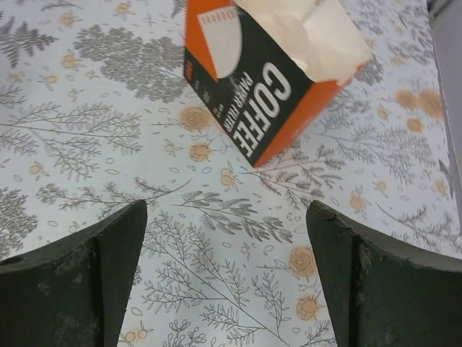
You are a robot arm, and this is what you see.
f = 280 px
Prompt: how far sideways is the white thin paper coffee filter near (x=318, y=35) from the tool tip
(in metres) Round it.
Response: right: 0.07 metres

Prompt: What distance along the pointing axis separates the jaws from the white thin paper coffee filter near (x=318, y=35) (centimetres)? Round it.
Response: 14 centimetres

